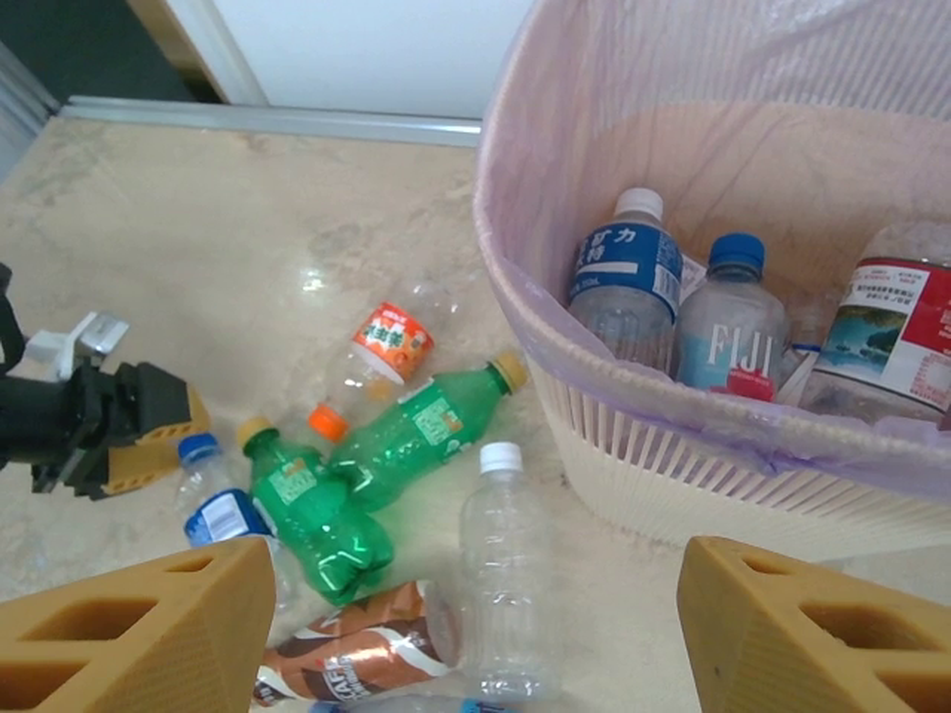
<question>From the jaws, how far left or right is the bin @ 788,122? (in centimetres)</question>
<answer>I'd say 17.9 cm right.</answer>
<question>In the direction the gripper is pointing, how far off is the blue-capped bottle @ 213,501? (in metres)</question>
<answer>Approx. 0.261 m.</answer>
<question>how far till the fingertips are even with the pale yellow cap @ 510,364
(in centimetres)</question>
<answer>33.4 cm.</answer>
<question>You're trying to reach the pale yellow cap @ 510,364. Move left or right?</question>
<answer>The pale yellow cap @ 510,364? right.</answer>
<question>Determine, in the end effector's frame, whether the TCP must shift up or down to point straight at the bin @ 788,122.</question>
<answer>To aim directly at the bin @ 788,122, the end effector must shift, in its own frame, up.</answer>
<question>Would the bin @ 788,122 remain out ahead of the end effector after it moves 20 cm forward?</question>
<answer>Yes.</answer>
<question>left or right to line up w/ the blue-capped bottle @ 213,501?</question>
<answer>The answer is left.</answer>
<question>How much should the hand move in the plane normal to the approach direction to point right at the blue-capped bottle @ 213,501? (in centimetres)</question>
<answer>It's 19.4 cm left and 21.7 cm down in the gripper's frame.</answer>
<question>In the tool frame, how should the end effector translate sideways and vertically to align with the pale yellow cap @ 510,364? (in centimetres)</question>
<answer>The alignment correction needed for the pale yellow cap @ 510,364 in gripper coordinates is 2.5 cm right and 14.1 cm down.</answer>
